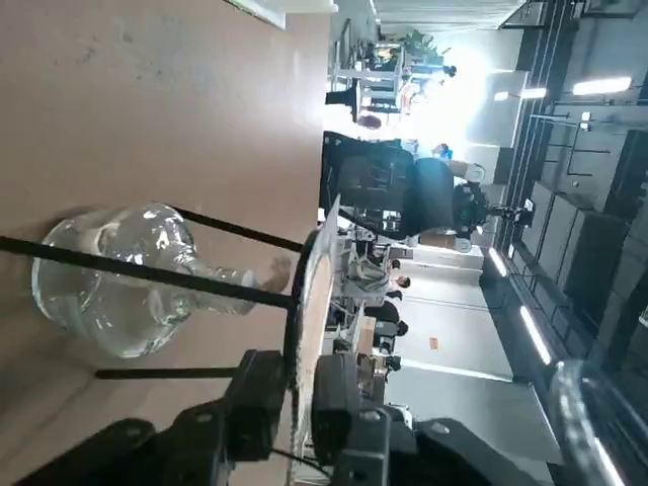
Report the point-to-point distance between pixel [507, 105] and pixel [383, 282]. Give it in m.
3.58
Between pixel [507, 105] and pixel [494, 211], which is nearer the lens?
pixel [494, 211]
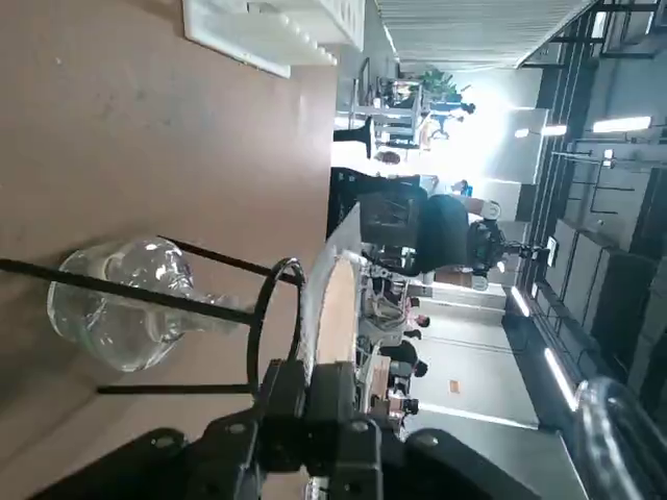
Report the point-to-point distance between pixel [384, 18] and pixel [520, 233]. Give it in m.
3.69
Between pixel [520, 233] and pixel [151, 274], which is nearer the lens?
pixel [151, 274]
